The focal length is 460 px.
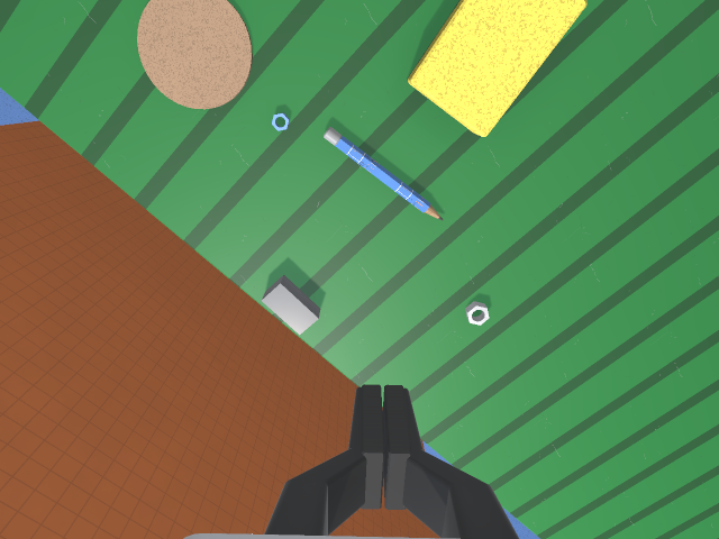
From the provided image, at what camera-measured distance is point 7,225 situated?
2.395 feet

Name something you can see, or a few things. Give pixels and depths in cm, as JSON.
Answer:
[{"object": "pencil", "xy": [380, 172], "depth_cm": 38.9}, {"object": "block", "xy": [291, 304], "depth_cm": 42.4}, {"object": "coaster", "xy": [194, 51], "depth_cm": 35.9}, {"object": "nut", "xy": [276, 126], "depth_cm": 37.7}, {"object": "sponge", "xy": [490, 55], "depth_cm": 33.1}]

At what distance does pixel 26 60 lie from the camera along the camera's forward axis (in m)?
0.36

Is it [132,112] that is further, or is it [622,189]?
[622,189]

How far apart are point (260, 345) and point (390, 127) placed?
2.481 ft

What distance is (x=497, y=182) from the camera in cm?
40.2

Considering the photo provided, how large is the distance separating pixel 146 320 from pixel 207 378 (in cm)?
15.0

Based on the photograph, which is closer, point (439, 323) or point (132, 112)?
point (132, 112)

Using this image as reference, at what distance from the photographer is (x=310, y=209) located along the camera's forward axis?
0.41 metres

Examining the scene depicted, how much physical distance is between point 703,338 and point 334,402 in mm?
803

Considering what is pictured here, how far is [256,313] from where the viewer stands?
44.08 inches

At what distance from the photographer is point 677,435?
1.668ft

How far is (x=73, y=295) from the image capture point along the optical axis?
732mm

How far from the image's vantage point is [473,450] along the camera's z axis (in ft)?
1.70

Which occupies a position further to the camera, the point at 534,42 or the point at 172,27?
the point at 172,27

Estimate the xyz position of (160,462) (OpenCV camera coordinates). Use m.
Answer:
(-0.280, 0.271, 0.644)

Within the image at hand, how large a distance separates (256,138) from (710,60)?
1.220ft

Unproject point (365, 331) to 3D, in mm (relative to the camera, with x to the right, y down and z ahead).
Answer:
(6, 62, 458)
